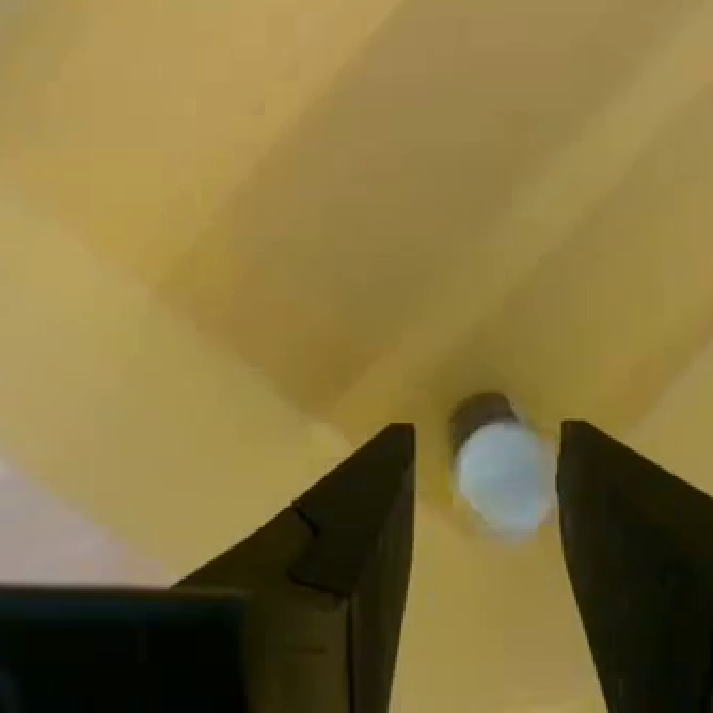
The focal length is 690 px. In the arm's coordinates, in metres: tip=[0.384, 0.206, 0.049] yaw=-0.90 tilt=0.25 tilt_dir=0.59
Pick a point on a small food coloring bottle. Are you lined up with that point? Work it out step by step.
Small food coloring bottle: pixel (498, 464)
Where the gripper would land: (446, 393)
Gap right in the image ≈ 0.006 m
Gap up in the image ≈ -0.006 m
Image right, in the arm's axes = (cos(yaw), sin(yaw)) = (cos(-0.90), sin(-0.90)) = (0.622, -0.783)
Image up, in the arm's axes = (-sin(yaw), cos(yaw)) = (0.783, 0.622)
Move = gap right × image right + gap up × image up = 0.006 × (0.622, -0.783) + (-0.006) × (0.783, 0.622) = (-0.001, -0.008) m
Target = tip + move = (0.384, 0.206) + (-0.001, -0.008) = (0.383, 0.198) m
Distance to move = √((-0.001)² + (-0.008)²) = 0.008 m
Lined up (within 0.02 m)? 0.008 < 0.02, so yes
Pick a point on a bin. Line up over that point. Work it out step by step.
Bin: pixel (252, 159)
Where the gripper would land: (446, 393)
Gap right in the image ≈ -0.045 m
Gap up in the image ≈ 0.053 m
Image right, in the arm's axes = (cos(yaw), sin(yaw)) = (cos(-0.90), sin(-0.90)) = (0.622, -0.783)
Image up, in the arm's axes = (-sin(yaw), cos(yaw)) = (0.783, 0.622)
Move = gap right × image right + gap up × image up = -0.045 × (0.622, -0.783) + 0.053 × (0.783, 0.622) = (0.014, 0.068) m
Target = tip + move = (0.384, 0.206) + (0.014, 0.068) = (0.398, 0.274) m
Distance to move = √(0.014² + 0.068²) = 0.069 m
Lined up to begin with (within 0.02 m)? 0.069 ≥ 0.02, so no
